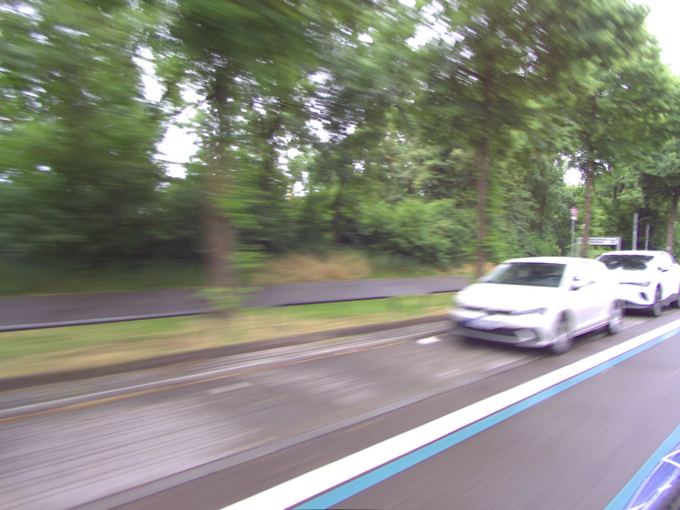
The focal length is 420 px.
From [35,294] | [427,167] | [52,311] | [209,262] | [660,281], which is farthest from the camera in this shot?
[427,167]

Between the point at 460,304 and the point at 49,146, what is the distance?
35.1ft

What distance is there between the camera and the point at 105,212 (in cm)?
1070

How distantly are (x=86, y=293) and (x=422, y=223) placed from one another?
1415 centimetres

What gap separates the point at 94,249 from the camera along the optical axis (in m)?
10.6

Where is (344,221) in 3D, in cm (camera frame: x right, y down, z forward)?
(23, -144, 1878)

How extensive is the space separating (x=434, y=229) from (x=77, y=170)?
14.4 m

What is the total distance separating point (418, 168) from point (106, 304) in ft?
70.6

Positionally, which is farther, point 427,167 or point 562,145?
point 427,167

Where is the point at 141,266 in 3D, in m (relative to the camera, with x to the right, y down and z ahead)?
(-5.45, 0.29, 11.56)

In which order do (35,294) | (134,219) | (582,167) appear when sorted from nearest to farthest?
(35,294) → (134,219) → (582,167)

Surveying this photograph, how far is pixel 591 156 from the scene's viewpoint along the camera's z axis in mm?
17014

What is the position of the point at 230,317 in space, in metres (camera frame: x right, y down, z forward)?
(-1.78, 0.98, 6.87)

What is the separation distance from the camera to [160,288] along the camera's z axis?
10.7m

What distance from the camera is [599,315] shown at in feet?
24.0

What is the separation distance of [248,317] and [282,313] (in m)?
0.74

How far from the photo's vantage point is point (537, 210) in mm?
44773

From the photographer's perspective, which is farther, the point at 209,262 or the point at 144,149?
the point at 144,149

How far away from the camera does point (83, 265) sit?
37.3ft

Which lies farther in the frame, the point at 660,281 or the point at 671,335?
the point at 660,281

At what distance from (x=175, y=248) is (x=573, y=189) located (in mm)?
73837

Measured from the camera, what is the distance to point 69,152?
417 inches

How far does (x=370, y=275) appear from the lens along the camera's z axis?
16013 millimetres
